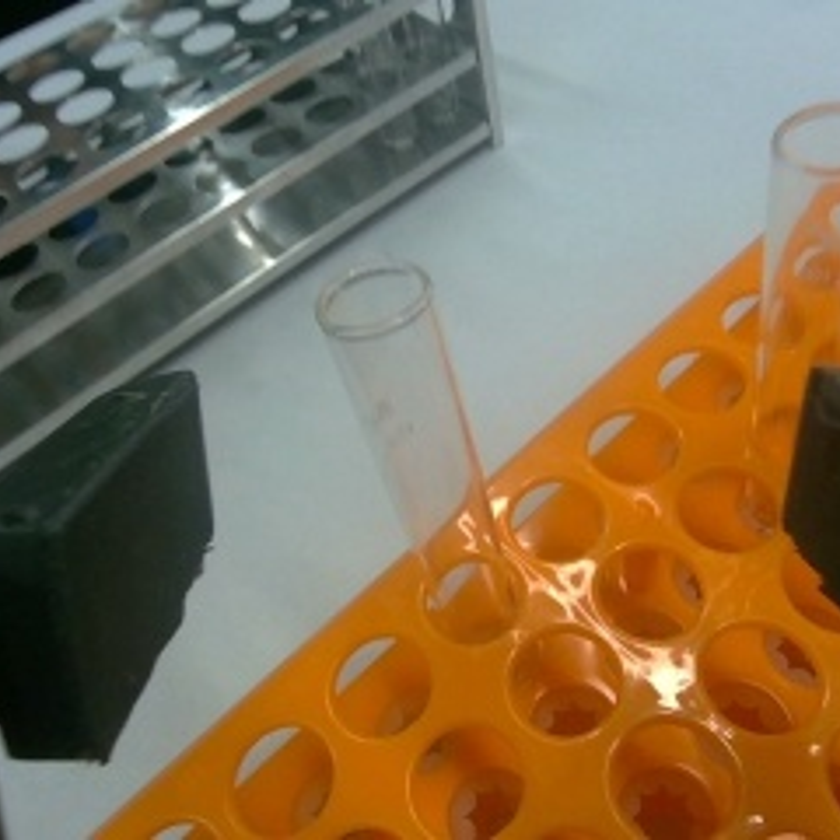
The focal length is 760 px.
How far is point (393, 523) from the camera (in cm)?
21.1
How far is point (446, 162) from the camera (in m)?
0.297
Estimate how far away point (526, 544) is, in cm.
15.0
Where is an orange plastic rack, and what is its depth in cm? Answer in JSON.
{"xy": [673, 705], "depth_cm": 12.3}
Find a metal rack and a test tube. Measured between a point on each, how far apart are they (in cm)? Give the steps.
Metal rack: at (92, 176), depth ≈ 21.2 cm
Test tube: at (834, 148), depth ≈ 10.0 cm
Offset in the image plane ≈ 15.4 cm
Depth offset = 21.2 - 10.0 = 11.2 cm
Straight-line distance = √(offset in the image plane² + depth offset²) = √(15.4² + 11.2²) = 19.0 cm
